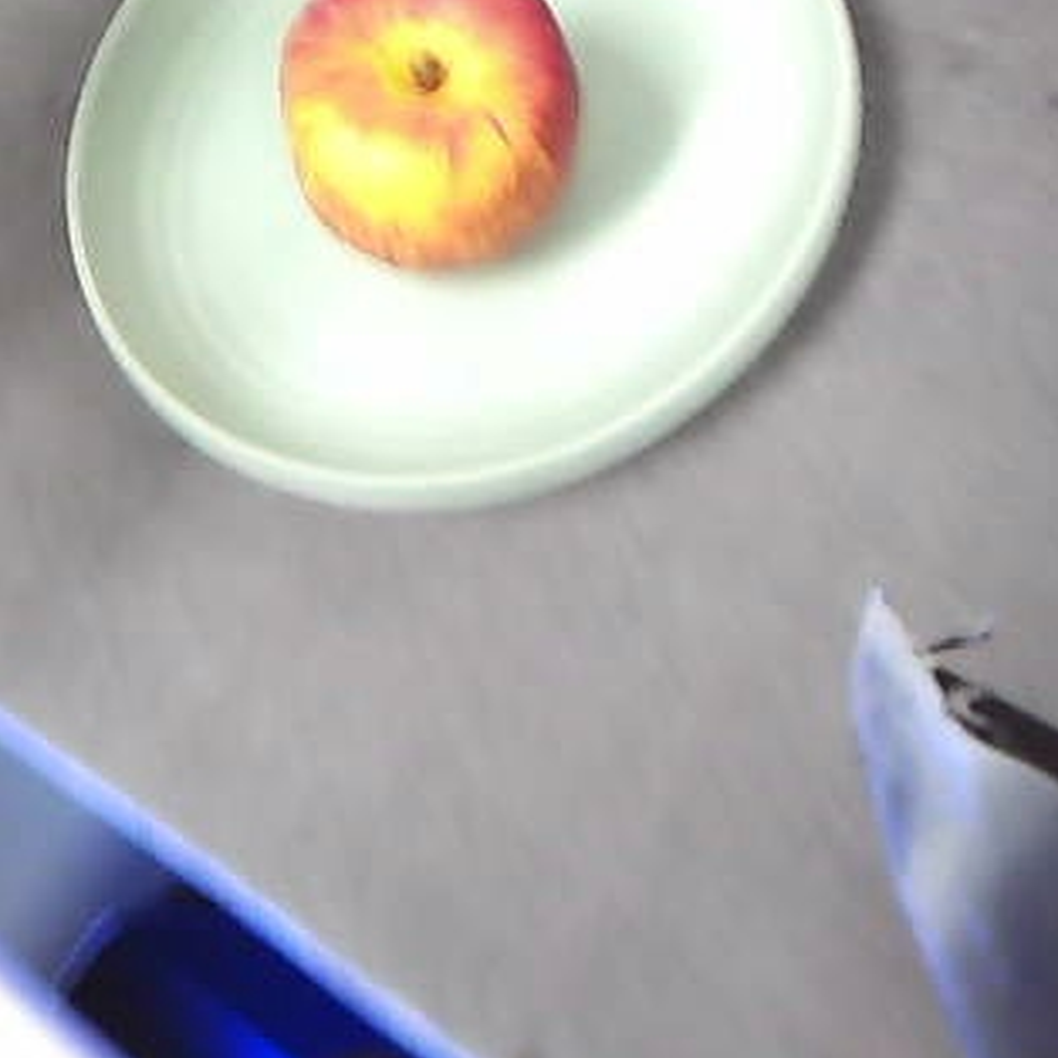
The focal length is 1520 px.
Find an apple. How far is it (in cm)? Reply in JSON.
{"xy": [427, 65], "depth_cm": 33.9}
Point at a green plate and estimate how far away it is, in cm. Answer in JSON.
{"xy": [336, 373], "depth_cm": 38.5}
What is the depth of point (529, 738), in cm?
33.9
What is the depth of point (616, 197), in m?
0.39
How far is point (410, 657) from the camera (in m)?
0.35
